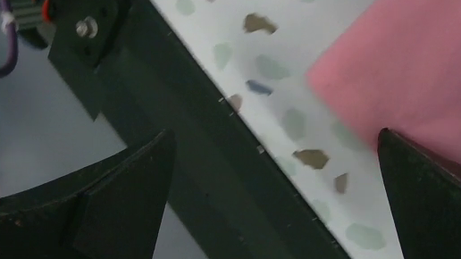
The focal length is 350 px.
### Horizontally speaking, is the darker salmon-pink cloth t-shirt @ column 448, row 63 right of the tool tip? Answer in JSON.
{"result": true}

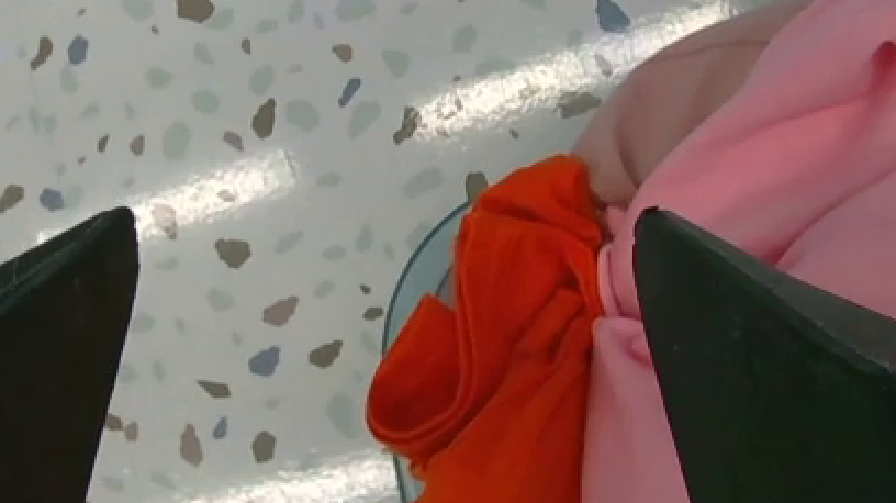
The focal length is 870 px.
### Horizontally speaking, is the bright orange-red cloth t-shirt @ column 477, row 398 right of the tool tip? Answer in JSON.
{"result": true}

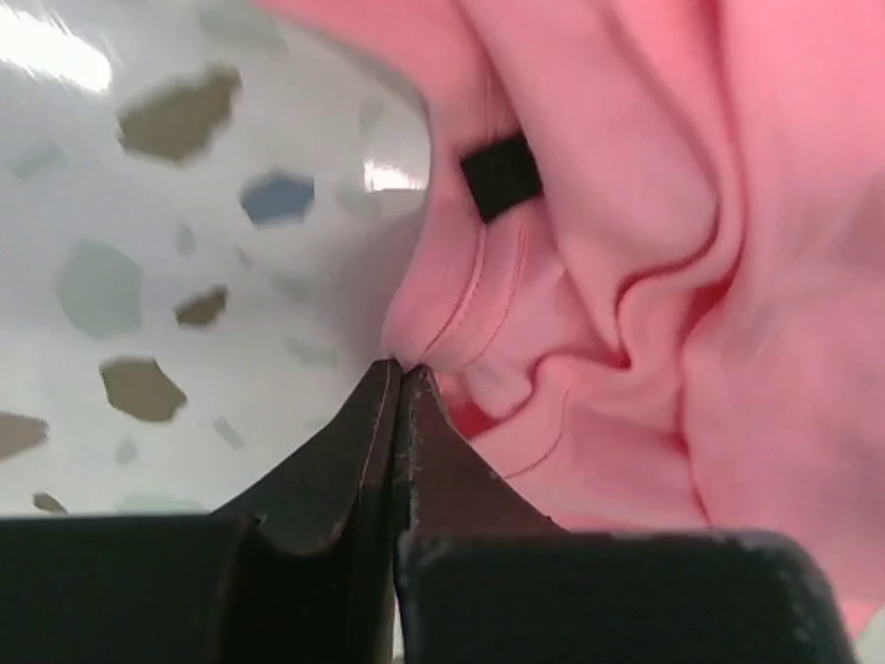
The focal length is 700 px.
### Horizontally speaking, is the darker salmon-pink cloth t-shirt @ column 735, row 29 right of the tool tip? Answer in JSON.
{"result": true}

